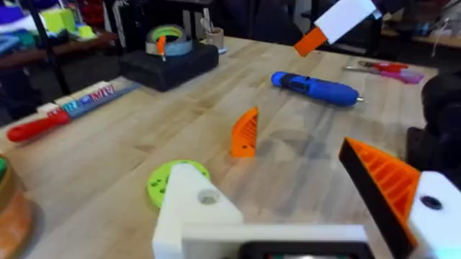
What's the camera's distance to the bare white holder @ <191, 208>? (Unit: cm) ~10.1 cm
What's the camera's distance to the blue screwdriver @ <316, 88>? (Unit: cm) ~59.4 cm
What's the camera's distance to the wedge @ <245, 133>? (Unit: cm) ~42.2 cm
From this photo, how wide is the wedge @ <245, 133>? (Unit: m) ~0.040 m
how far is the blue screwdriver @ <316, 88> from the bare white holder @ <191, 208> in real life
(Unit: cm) ~55.3 cm
